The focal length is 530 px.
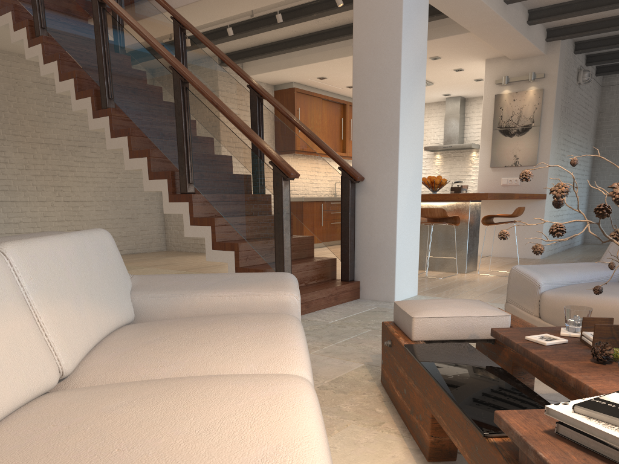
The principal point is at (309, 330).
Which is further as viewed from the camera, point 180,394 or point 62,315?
point 62,315

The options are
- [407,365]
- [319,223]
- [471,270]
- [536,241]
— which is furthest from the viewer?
[536,241]

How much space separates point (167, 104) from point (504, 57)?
538 centimetres

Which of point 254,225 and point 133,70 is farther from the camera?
point 133,70

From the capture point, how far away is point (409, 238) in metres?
4.57

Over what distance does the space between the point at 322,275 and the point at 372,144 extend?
3.83ft

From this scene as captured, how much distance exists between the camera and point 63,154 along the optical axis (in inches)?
311

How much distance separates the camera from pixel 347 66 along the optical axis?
7883 millimetres

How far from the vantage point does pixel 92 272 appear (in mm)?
1829

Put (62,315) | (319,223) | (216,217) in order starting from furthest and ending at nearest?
(319,223) > (216,217) > (62,315)

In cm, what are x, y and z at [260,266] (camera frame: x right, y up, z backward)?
(-39, 50, -419)

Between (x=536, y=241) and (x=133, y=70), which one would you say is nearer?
(x=133, y=70)

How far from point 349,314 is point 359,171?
4.23 ft

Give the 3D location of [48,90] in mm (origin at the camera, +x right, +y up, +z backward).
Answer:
(-3776, 3457, -7610)

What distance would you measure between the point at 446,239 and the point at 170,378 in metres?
5.45

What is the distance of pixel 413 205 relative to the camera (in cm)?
454

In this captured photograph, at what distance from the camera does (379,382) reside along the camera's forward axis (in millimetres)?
2531

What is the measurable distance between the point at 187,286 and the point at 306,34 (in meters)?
6.15

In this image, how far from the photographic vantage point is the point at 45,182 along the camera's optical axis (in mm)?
7753

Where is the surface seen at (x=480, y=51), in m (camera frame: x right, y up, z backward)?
(2.34, 3.80, -7.18)

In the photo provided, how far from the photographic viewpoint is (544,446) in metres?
1.02

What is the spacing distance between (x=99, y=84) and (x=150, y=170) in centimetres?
105

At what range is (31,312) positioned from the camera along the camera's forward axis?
4.47ft
